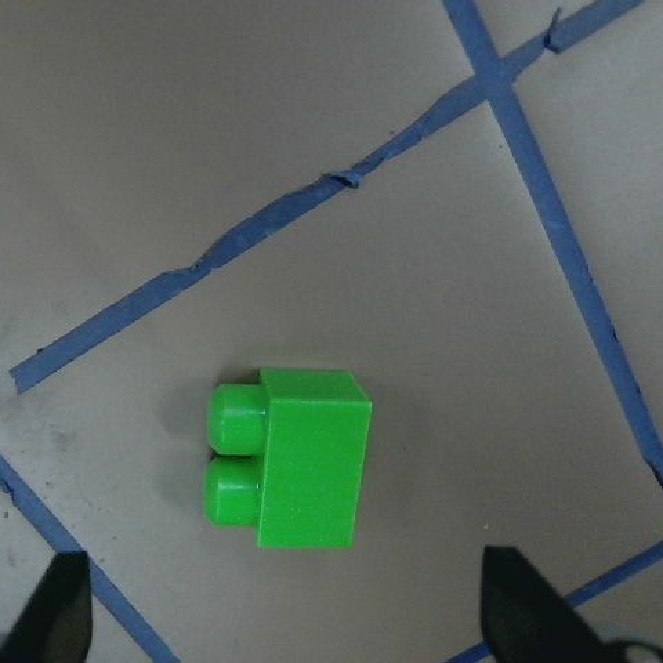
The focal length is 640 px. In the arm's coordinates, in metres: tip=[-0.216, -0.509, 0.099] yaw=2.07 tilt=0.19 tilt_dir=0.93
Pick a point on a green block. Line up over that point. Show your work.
Green block: at (289, 434)
Going straight down, the gripper lands at: (251, 436)
Error right in the image ≈ 0.013 m
Error up in the image ≈ 0.002 m
Image right, in the arm's axes = (cos(yaw), sin(yaw)) = (cos(2.07), sin(2.07)) = (-0.479, 0.878)
Image up, in the arm's axes = (-sin(yaw), cos(yaw)) = (-0.878, -0.479)
Move = error right × image right + error up × image up = 0.013 × (-0.479, 0.878) + 0.002 × (-0.878, -0.479) = (-0.008, 0.010) m
Target = tip + move = (-0.216, -0.509) + (-0.008, 0.010) = (-0.224, -0.499) m
Distance to move = √((-0.008)² + 0.010²) = 0.013 m
Already lined up (within 0.02 m)? 0.013 < 0.02, so yes
